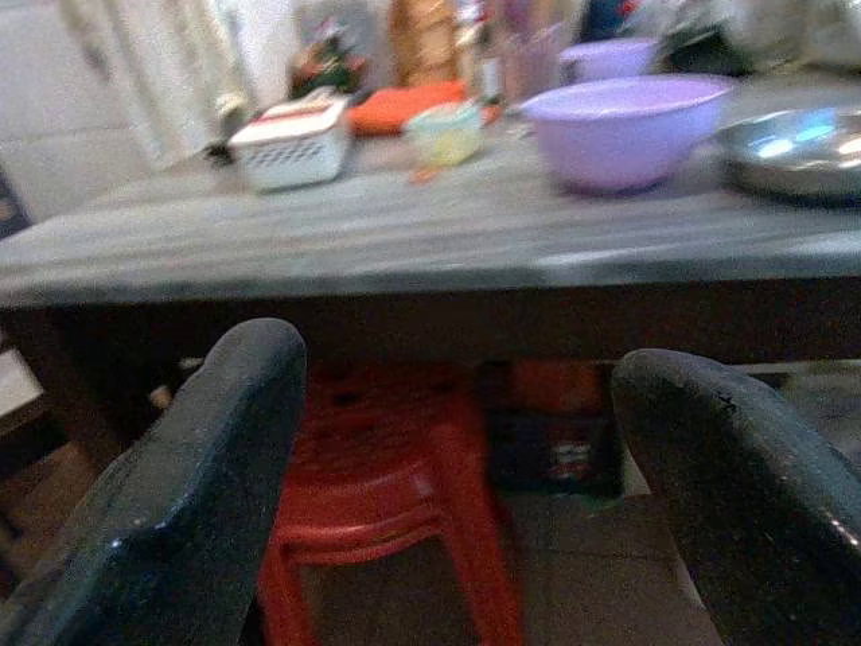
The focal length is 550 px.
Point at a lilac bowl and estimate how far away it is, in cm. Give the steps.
Pixel: (628, 141)
Opposite edges: (538, 144), (717, 124)
Apparent size = √((717 - 538)² + (144 - 124)²) = 180 px
Actual size ≈ 11.9 cm
Distance from the camera = focal length · actual size / apparent size = 550 · 11.9 / 180 = 36.4 cm
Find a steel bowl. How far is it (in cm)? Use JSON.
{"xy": [817, 137], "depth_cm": 39.9}
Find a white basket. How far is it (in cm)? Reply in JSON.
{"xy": [297, 144], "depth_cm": 51.3}
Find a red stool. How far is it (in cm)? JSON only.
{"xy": [386, 464], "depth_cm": 56.2}
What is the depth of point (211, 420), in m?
0.07
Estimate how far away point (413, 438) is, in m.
0.59
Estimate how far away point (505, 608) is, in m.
0.69
